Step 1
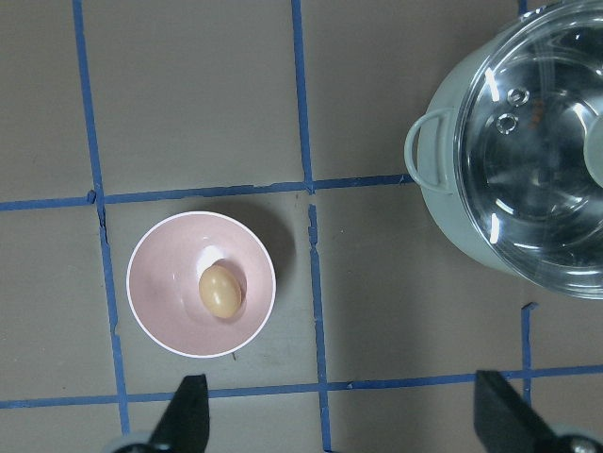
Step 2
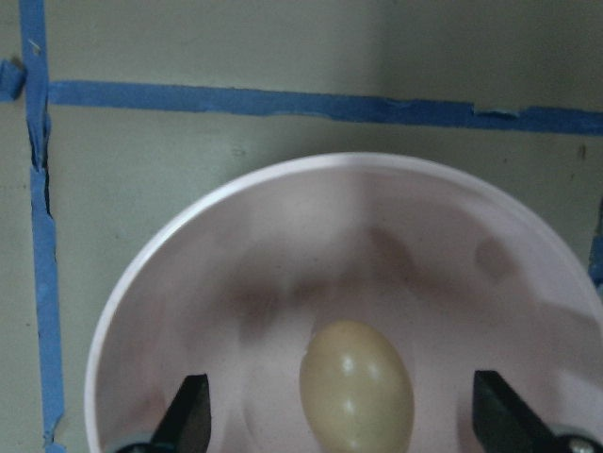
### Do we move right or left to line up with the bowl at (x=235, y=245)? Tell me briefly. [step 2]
The bowl at (x=235, y=245) is positioned to the gripper's left.

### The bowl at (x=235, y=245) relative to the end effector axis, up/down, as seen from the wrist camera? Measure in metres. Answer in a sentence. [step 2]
The up/down offset of the bowl at (x=235, y=245) from the tool axis, in the gripper's own frame, is 0.050 m up.

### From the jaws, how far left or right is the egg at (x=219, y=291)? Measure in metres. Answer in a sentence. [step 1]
Seen from the wrist camera, the egg at (x=219, y=291) is offset from the fingertips by 0.104 m left.

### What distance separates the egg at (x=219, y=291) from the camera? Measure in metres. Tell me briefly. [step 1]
The depth of the egg at (x=219, y=291) is 0.468 m.

